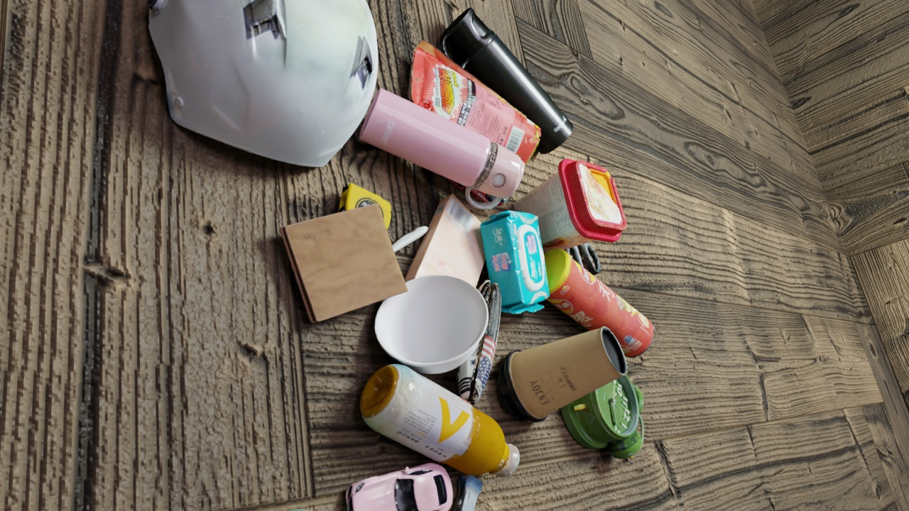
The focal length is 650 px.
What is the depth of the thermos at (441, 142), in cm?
78.9
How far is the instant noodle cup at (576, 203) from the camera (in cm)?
92.7
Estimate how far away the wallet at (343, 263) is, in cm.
66.0
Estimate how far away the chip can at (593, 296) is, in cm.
94.4
